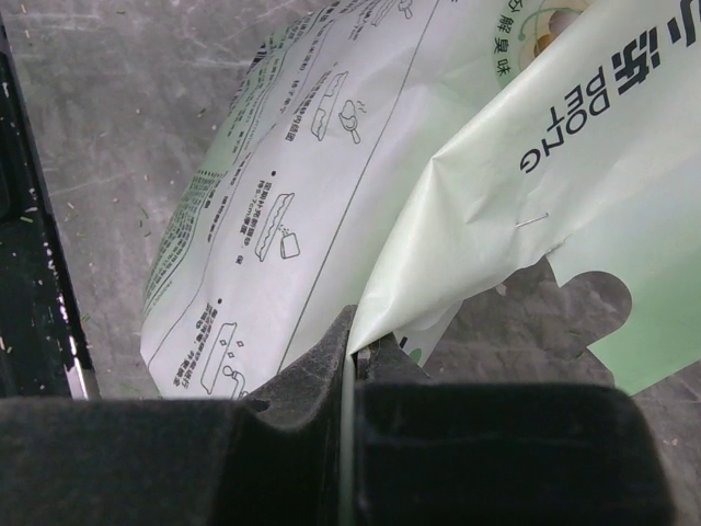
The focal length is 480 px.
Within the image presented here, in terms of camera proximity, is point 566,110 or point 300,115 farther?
point 300,115

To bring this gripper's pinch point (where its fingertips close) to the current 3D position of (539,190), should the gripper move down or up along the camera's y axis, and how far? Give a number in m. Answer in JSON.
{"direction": "up", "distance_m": 0.040}

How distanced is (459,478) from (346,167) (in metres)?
0.128

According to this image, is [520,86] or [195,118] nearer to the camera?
[520,86]

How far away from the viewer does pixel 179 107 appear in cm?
31.9

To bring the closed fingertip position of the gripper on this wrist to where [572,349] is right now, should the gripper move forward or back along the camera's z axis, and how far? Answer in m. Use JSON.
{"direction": "forward", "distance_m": 0.124}

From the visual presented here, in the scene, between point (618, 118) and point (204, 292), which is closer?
point (618, 118)

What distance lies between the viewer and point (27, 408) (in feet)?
0.117

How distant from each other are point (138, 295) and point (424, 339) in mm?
228

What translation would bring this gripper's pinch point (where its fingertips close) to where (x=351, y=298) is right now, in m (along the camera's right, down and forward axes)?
(-0.004, -0.007, 0.000)

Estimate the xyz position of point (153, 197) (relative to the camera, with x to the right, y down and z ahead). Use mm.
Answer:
(-126, -42, 314)

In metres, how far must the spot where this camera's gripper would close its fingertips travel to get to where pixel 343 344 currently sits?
0.039

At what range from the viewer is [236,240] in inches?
6.49

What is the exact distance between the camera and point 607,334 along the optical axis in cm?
26.8

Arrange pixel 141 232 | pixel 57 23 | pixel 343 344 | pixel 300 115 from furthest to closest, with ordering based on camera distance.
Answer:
1. pixel 57 23
2. pixel 141 232
3. pixel 300 115
4. pixel 343 344

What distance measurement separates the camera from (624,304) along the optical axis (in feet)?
0.893

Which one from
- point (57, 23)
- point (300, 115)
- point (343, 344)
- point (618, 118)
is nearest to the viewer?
point (343, 344)

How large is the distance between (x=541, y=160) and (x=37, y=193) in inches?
12.65

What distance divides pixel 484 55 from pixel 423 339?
0.090m

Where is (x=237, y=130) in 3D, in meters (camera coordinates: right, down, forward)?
(-0.044, -0.052, 0.189)

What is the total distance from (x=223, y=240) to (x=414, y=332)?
0.077m

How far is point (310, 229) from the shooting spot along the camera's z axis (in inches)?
5.91

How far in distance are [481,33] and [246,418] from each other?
0.473ft

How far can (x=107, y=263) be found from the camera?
0.313m

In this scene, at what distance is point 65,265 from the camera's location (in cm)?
31.6

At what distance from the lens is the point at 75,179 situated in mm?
322

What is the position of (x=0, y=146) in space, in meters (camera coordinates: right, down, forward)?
(-0.226, -0.076, 0.320)
